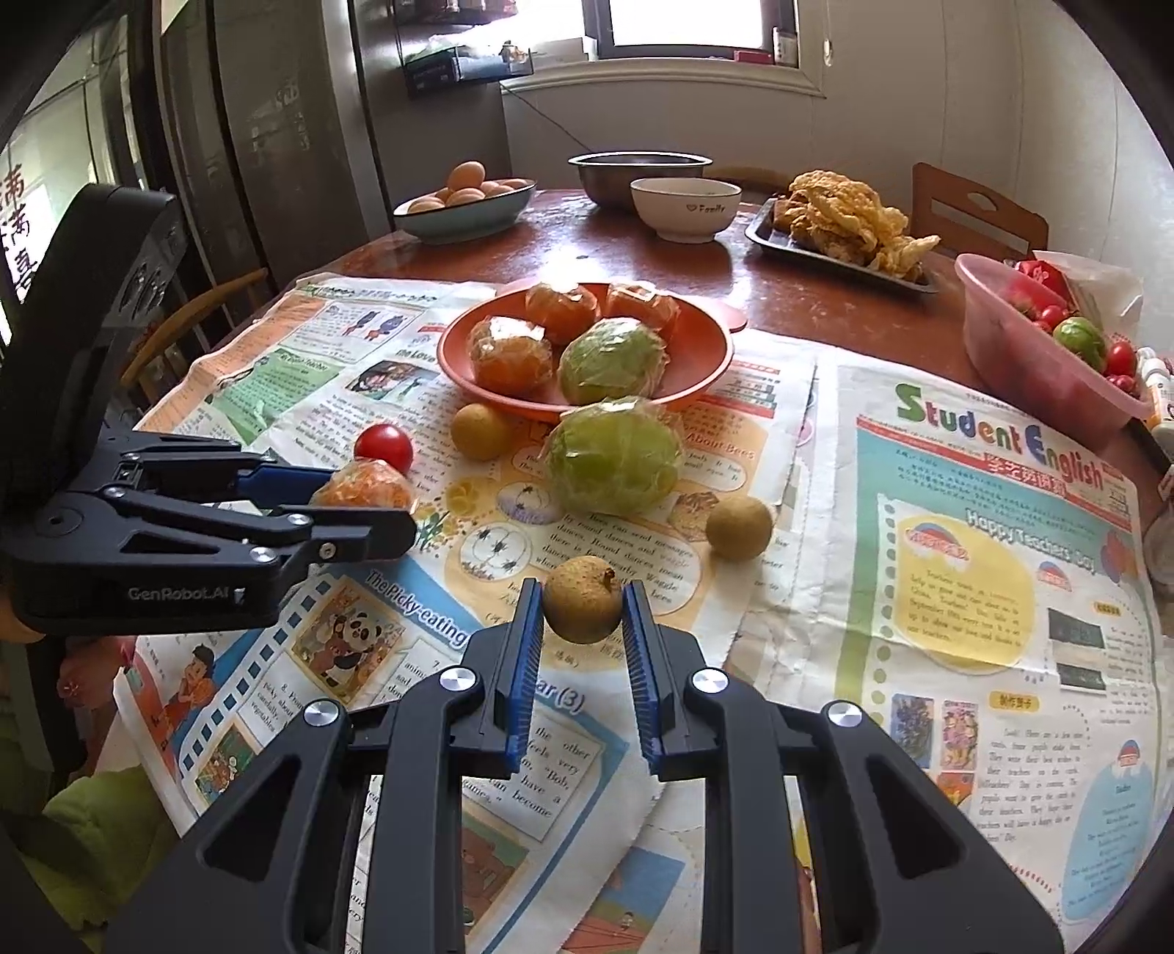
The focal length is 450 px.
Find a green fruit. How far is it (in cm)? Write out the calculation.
Location: (617, 359)
Edges: (559, 366), (664, 352)
Size in pixels = sqrt((664 - 559)^2 + (366 - 352)^2) = 106 px
Real size ≈ 4.8 cm
Depth = focal length * real size / size in pixels = 450 * 4.8 / 106 = 20.4 cm
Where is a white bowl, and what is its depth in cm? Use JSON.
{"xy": [687, 210], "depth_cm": 35.9}
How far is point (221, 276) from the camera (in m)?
1.05
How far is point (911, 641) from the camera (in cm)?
12.4
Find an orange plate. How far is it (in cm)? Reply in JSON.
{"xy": [698, 349], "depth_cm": 23.1}
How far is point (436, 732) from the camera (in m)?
0.06
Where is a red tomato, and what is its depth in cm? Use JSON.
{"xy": [381, 442], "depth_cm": 18.6}
